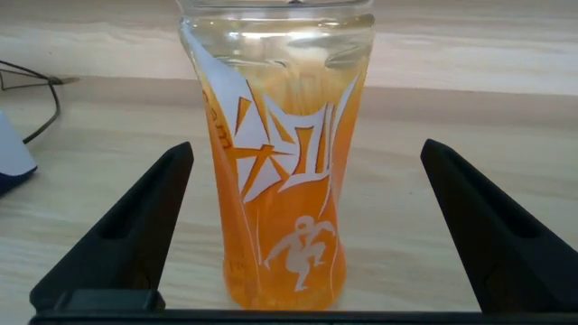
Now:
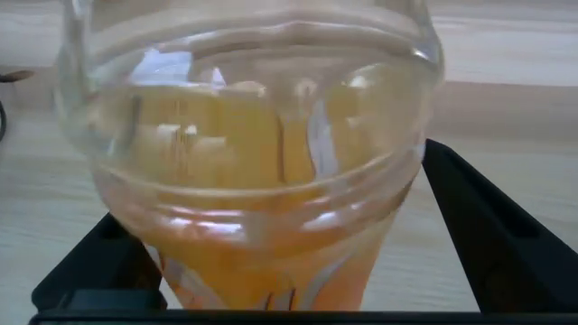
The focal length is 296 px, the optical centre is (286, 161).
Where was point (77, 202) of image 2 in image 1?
[116, 156]
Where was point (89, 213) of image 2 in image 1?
[125, 162]
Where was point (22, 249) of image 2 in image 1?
[75, 181]
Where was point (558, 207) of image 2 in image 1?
[494, 167]
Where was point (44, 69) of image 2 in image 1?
[88, 76]
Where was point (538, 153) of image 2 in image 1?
[486, 135]
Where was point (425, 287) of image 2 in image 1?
[379, 208]
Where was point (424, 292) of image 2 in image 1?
[377, 210]
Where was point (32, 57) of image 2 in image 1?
[80, 67]
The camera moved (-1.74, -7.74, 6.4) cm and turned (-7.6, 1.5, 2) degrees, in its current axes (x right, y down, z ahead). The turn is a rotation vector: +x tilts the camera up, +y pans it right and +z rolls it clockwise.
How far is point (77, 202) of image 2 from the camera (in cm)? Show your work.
Match in image 1: (116, 156)
Lens distortion: small
With the camera's turn undone = (116, 156) rotated by (7.6, -1.5, -2) degrees = (103, 122)
Disparity in y = 122 - 202 = -80 px
Pixels from centre = 122 - 161 = -39 px
Depth = (focal length · move down - pixels from centre · move ahead) / disparity = (296 · (-7.74) - (-39) · 6.4) / (-80) = (-2291.04 - (-249.6)) / (-80) = -2041.44 / (-80) = 25.5 cm
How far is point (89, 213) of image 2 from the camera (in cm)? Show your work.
Match in image 1: (125, 162)
Lens distortion: small
With the camera's turn undone = (125, 162) rotated by (7.6, -1.5, -2) degrees = (113, 128)
Disparity in y = 128 - 213 = -85 px
Pixels from centre = 128 - 161 = -33 px
Depth = (focal length · move down - pixels from centre · move ahead) / disparity = (296 · (-7.74) - (-33) · 6.4) / (-85) = (-2291.04 - (-211.2)) / (-85) = -2079.84 / (-85) = 24.5 cm
